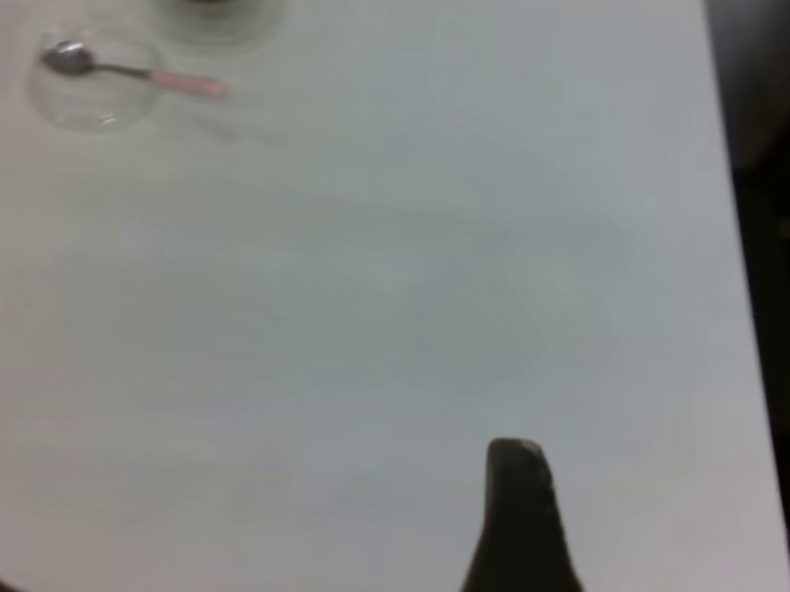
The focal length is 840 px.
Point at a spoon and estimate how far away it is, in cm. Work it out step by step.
Location: (68, 58)
Edges: (42, 53), (221, 82)
Size in pixels = √((221 − 42)² + (82 − 53)²) = 181 px
Real size ≈ 12.0 cm
Depth = focal length × real size / size in pixels = 840 × 12.0 / 181 = 55.7 cm
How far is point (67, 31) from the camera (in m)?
0.585
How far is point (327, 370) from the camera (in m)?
0.484
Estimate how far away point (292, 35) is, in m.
0.599
